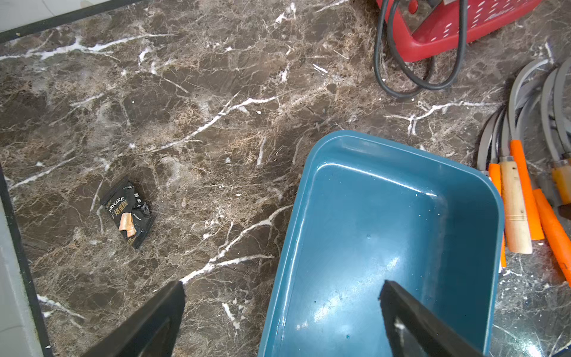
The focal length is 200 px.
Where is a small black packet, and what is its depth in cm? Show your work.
Pixel: (123, 202)
Endpoints: (111, 188), (146, 235)
Apparent size = √((146 - 111)² + (235 - 188)²) = 59 px
Actual size ≈ 7.7 cm
Depth = focal length × actual size / apparent size = 200 × 7.7 / 59 = 26.1 cm
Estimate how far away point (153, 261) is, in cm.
27.4
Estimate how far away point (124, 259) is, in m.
0.27
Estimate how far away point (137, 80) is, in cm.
29.7
